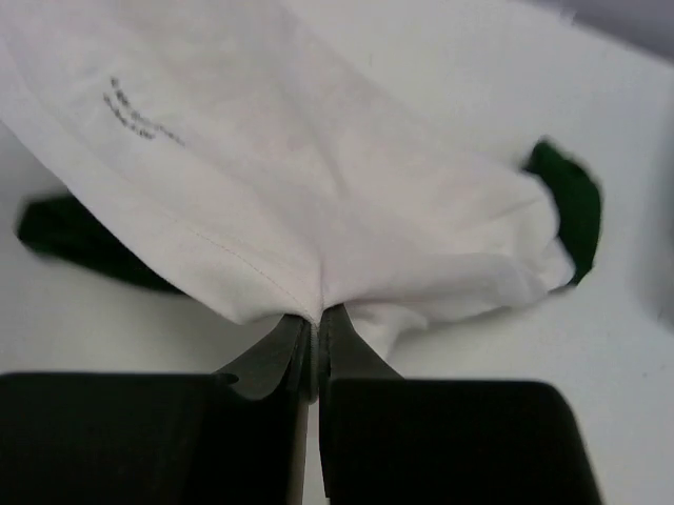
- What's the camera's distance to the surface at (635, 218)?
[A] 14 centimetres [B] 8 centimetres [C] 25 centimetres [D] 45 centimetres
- D
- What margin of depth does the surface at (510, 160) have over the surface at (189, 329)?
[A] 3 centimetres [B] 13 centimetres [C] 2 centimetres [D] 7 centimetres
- D
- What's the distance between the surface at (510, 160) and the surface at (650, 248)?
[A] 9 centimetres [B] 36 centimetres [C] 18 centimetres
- C
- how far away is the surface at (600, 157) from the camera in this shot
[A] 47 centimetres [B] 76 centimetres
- A
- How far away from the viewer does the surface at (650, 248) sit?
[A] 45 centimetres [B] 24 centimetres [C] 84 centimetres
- A
